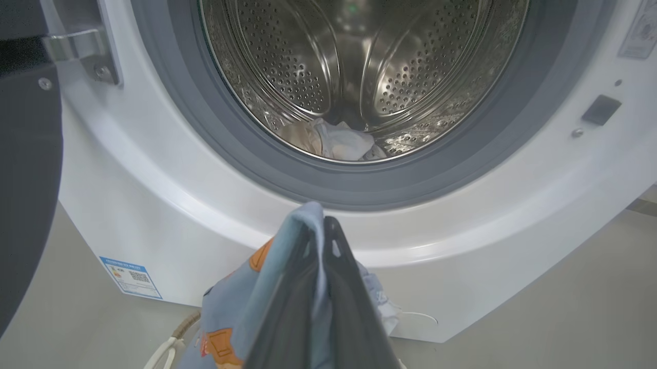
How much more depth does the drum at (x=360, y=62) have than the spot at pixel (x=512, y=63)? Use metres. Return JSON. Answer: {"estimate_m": 0.250}
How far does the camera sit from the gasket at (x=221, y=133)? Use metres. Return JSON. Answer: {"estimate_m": 0.229}
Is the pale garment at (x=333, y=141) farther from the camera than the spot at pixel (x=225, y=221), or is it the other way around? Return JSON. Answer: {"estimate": "pale garment at (x=333, y=141)"}
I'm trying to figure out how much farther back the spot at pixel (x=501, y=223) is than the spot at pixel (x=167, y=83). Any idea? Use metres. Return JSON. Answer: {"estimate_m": 0.062}
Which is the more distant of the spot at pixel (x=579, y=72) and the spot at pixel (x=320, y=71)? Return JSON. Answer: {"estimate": "spot at pixel (x=320, y=71)"}
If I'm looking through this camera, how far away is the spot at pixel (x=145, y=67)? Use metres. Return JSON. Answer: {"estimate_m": 0.191}
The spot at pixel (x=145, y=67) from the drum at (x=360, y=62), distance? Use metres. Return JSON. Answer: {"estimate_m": 0.368}
